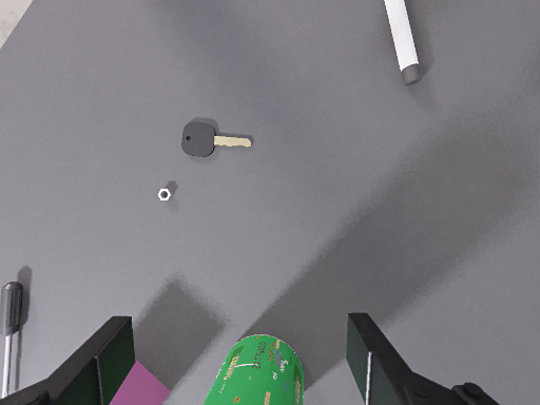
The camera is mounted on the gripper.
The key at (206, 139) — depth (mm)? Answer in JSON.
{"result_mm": 233}
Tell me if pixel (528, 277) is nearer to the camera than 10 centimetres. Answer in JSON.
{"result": false}
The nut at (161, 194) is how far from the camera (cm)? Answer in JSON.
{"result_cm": 23.9}
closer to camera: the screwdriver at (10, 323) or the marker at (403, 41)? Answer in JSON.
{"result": "marker"}
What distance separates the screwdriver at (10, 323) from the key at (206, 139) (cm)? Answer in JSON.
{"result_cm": 24.0}
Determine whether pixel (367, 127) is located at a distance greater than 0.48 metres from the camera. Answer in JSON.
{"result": false}
